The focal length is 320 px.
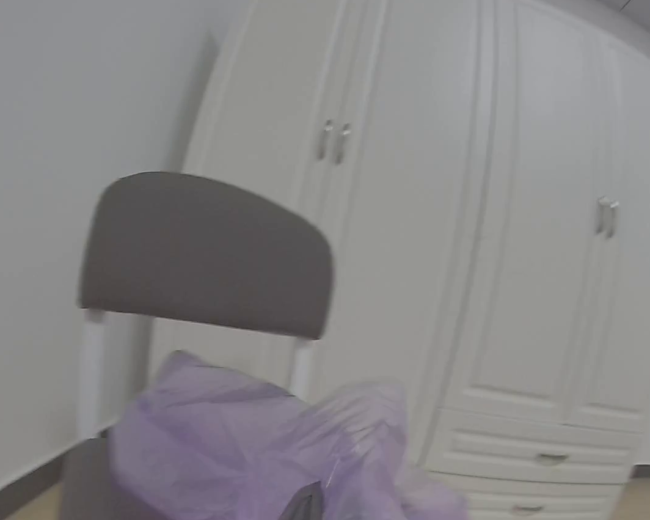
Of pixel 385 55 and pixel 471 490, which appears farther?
pixel 385 55

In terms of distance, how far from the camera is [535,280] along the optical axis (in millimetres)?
735

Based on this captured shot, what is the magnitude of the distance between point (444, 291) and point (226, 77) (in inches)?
32.97

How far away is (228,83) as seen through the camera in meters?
0.855

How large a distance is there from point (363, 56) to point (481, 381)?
93.0 cm

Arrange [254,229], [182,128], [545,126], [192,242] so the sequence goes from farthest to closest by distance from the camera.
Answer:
[182,128] > [545,126] > [254,229] > [192,242]

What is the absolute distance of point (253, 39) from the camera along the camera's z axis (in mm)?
868

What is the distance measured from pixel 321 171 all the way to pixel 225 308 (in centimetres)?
48.6

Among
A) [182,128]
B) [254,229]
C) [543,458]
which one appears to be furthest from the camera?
[182,128]

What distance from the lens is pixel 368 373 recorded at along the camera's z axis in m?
0.740

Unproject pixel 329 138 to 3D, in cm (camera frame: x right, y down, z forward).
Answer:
(1.1, -31.2, 80.7)

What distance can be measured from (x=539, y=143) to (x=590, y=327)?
529 mm

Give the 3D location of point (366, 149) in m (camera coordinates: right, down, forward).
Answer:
(0.103, -0.283, 0.801)

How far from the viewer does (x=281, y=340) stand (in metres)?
0.761

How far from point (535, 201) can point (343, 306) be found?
1.913 ft

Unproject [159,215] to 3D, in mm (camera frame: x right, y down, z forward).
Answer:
(-213, -64, 388)

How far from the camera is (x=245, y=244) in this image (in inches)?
18.16

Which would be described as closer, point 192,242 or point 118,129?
point 192,242

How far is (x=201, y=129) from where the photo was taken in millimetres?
844

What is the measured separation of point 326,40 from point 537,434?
1.254 m

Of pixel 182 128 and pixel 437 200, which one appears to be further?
pixel 182 128

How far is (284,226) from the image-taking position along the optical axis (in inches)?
19.97

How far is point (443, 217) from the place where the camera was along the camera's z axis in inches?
30.27
